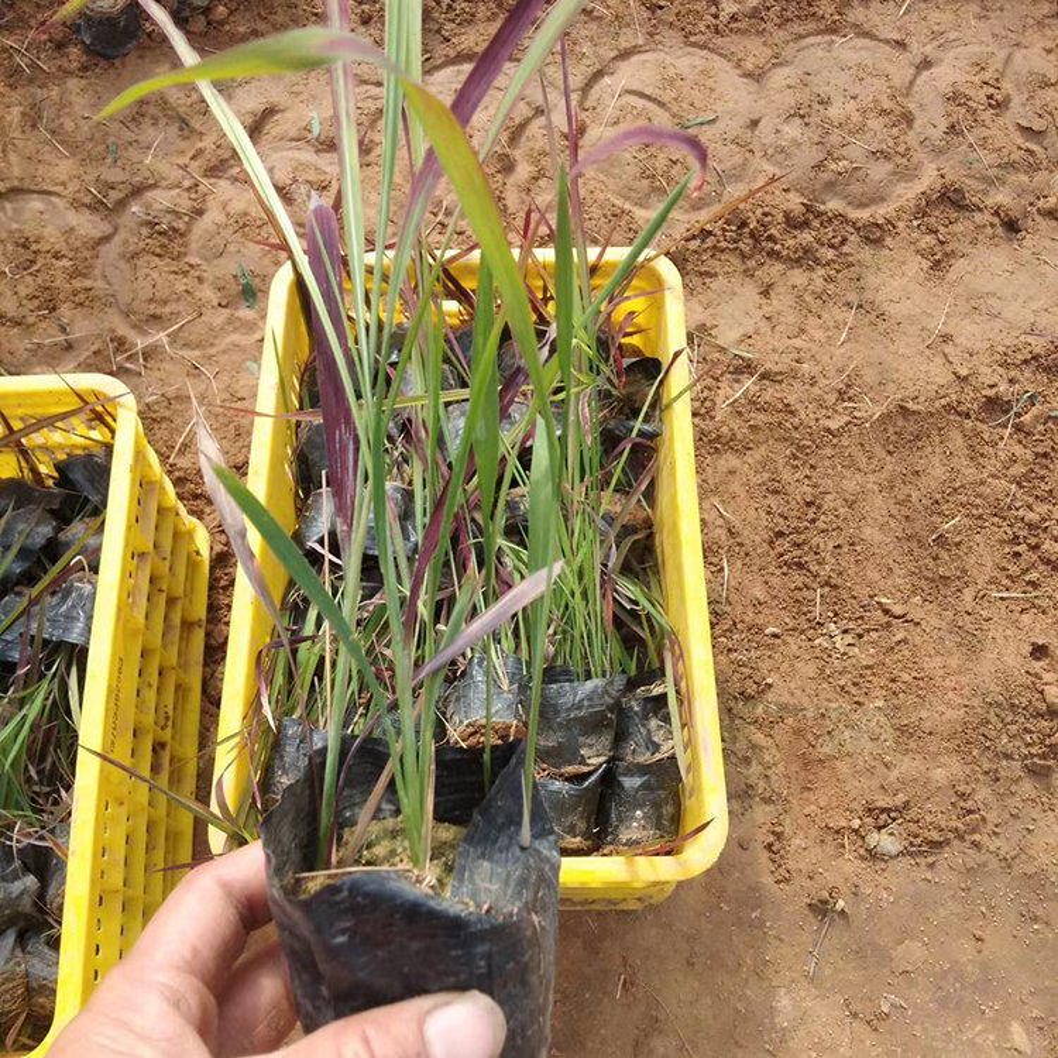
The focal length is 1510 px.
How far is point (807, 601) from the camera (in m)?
1.543
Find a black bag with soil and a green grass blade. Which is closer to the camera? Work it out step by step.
Black bag with soil: pixel (576, 721), depth ≈ 115.3 cm
Green grass blade: pixel (485, 232), depth ≈ 68.7 cm
Depths: 68.7 < 115.3
Closer to the camera: green grass blade
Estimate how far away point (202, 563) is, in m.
1.511
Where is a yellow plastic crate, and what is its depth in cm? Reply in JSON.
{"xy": [673, 564], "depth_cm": 119.7}
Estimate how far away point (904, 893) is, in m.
1.442
